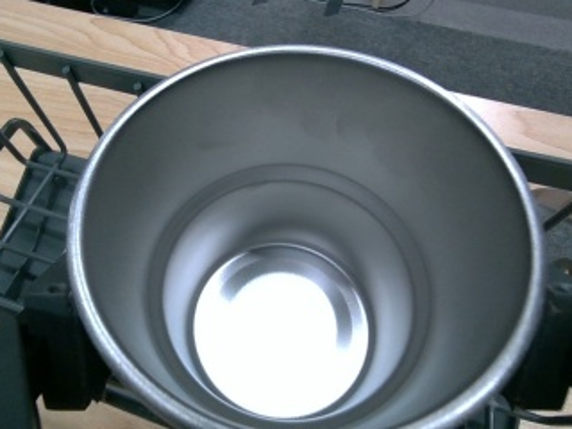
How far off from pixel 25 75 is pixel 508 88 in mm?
1347

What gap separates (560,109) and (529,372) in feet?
4.645

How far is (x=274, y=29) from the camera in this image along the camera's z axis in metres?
1.350

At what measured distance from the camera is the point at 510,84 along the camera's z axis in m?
1.258

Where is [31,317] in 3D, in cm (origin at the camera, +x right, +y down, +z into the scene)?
(-4.4, 1.8, 6.3)

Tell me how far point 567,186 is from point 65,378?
0.130 meters

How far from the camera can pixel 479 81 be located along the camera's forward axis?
126.2 centimetres

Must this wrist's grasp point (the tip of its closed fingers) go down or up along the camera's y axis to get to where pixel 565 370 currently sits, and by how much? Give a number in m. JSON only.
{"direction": "down", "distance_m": 0.021}

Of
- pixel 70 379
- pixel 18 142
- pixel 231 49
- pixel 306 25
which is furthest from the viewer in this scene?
pixel 306 25

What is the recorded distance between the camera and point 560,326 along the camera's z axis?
6.9 cm

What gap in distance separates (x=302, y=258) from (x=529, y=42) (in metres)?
1.587

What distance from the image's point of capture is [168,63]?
0.895 feet

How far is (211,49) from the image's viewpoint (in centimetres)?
28.1

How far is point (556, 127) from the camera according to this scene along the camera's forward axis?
255 mm

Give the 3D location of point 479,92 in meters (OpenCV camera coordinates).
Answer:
(0.592, -0.376, 1.239)

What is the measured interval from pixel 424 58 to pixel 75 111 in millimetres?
1287

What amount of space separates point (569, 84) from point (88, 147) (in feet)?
4.844

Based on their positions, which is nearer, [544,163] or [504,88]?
[544,163]

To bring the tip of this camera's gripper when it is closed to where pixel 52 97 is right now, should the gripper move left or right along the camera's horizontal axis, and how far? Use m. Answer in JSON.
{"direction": "left", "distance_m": 0.162}

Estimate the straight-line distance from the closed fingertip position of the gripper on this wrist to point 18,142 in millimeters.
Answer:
223

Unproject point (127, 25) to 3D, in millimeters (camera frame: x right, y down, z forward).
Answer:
(-124, -148, 293)

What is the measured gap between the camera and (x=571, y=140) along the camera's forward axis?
0.820ft

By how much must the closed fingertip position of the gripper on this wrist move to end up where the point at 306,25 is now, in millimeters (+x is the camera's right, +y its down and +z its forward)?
(71, -665, 1250)

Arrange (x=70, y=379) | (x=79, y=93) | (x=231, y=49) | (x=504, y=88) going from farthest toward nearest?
(x=504, y=88), (x=231, y=49), (x=79, y=93), (x=70, y=379)

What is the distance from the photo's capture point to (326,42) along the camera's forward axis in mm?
1326

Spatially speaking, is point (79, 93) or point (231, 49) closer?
point (79, 93)

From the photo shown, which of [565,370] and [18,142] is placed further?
[18,142]
